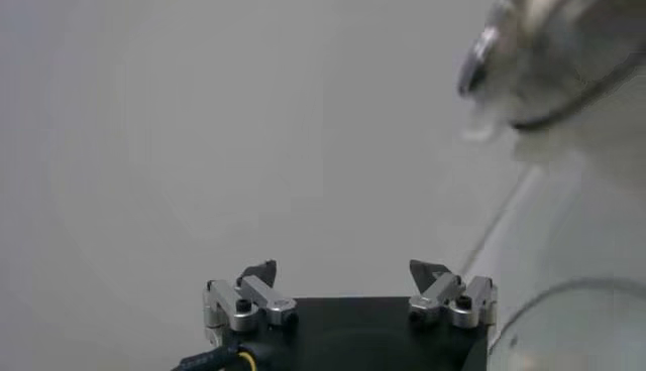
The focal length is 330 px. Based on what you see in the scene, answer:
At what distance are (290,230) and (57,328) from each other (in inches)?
23.11

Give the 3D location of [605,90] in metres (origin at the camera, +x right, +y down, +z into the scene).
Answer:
(0.206, -0.073, 0.243)

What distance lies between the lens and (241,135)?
661 millimetres

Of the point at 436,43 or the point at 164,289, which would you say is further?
the point at 164,289

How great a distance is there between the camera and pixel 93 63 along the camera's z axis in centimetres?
66.1

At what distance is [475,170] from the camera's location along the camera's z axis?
0.62m

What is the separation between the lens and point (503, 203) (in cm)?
61.6

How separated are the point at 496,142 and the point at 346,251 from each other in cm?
34.9

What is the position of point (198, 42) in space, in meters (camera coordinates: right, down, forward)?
(-0.252, -0.288, 0.649)

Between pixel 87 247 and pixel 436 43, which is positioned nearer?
pixel 436 43

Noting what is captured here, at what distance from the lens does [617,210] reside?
372mm

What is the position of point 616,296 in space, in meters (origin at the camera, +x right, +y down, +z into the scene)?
(0.281, 0.105, 0.318)

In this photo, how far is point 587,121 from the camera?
0.880 ft

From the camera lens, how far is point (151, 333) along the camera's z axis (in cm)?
73.1

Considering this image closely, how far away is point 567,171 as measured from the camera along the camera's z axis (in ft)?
1.61

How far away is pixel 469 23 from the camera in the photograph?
1.949 feet

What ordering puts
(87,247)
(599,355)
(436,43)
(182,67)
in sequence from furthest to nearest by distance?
(87,247) > (182,67) > (436,43) > (599,355)

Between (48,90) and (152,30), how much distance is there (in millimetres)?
243

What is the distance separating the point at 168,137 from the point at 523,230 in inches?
26.58

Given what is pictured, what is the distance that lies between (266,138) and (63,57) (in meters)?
0.44

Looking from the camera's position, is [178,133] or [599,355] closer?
[599,355]

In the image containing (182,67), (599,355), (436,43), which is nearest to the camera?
(599,355)

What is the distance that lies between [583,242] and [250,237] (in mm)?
549
